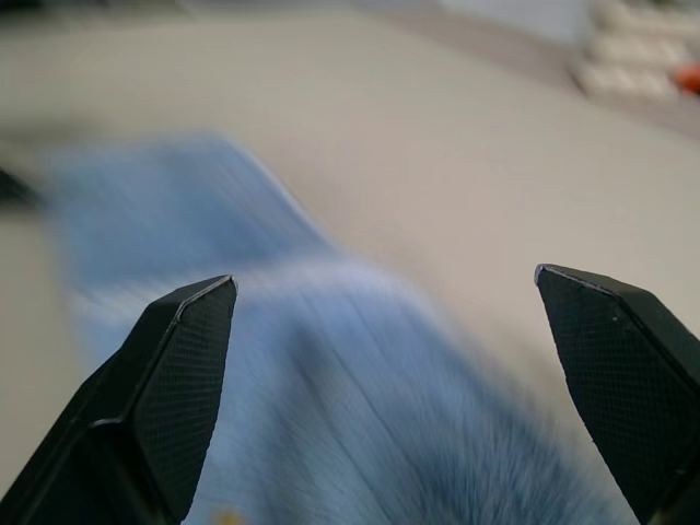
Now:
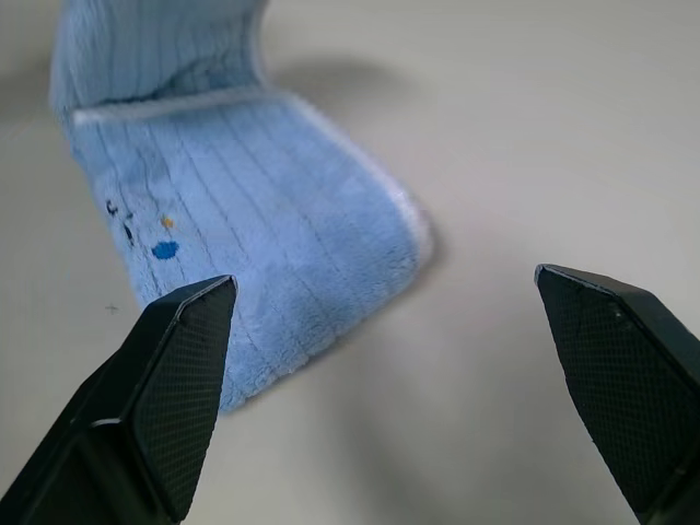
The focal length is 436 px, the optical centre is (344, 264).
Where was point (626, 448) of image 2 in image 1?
on the gripper
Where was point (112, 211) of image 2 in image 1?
hidden
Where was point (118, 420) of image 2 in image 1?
on the gripper
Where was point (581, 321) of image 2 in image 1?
on the gripper
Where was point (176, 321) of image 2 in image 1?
on the gripper
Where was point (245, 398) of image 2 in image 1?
out of view
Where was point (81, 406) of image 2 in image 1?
on the gripper
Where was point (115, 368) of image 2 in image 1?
on the gripper
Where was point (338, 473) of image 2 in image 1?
out of view
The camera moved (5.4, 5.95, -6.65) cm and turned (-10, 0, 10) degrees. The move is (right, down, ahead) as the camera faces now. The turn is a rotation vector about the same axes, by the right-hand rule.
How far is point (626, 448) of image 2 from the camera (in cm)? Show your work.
Same point in image 1: it moves with the camera, so can't triangulate
Depth: about 7.0 cm
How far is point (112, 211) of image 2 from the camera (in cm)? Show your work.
Same point in image 1: hidden, so can't triangulate
Depth: about 19.7 cm
